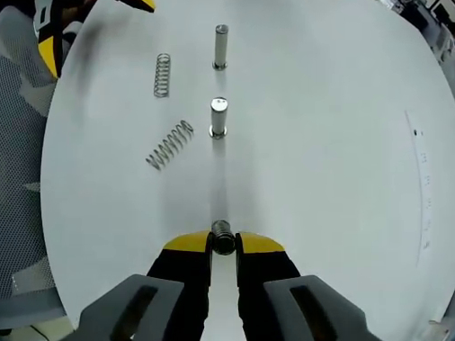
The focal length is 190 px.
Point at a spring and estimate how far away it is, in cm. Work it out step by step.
Pixel: (172, 144)
Opposite edges: (152, 165), (189, 125)
Size in pixels = √((189 − 152)² + (165 − 125)²) = 54 px
Actual size ≈ 5.3 cm
Distance from the camera = focal length × actual size / size in pixels = 190 × 5.3 / 54 = 18.6 cm
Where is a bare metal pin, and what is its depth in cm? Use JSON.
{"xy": [218, 130], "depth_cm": 16.9}
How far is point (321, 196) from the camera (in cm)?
17.1
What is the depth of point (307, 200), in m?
0.17
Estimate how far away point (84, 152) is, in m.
0.17
